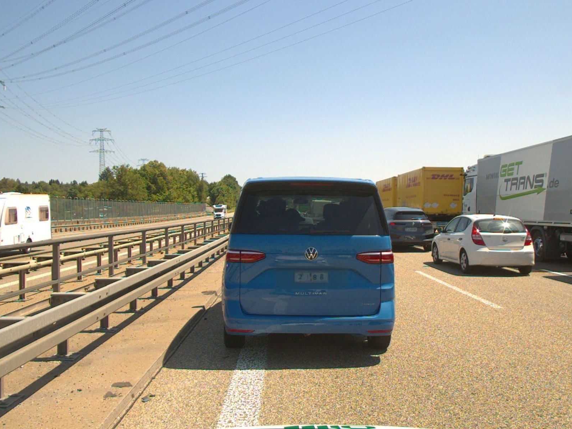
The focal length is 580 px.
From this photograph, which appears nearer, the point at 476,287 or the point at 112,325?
the point at 112,325

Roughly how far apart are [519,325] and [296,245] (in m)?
3.96

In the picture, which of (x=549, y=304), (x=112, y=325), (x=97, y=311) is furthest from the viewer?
(x=549, y=304)

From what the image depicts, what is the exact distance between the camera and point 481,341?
6.93m

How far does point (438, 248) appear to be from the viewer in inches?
686

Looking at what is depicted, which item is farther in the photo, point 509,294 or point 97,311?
point 509,294

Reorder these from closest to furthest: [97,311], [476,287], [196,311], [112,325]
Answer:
[97,311] → [112,325] → [196,311] → [476,287]

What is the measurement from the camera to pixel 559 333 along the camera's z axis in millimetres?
7386

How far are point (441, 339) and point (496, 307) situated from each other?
2.92 metres

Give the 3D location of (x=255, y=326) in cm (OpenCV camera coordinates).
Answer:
(-31, 106, 574)

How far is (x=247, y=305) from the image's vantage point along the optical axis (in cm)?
579

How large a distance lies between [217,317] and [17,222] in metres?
19.1

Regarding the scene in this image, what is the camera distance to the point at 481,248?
47.3 ft

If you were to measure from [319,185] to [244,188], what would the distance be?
77 centimetres

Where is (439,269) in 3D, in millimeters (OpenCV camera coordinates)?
(4162, 1433, 15588)

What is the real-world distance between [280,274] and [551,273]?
11362 millimetres

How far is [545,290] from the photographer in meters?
11.6

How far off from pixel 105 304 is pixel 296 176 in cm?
240

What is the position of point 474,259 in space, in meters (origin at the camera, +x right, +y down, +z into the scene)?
(4.76, 1.07, 14.46)

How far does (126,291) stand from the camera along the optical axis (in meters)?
6.61

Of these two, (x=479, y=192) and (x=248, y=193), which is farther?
(x=479, y=192)

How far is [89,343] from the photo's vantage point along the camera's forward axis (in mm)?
6335

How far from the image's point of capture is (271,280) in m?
5.80
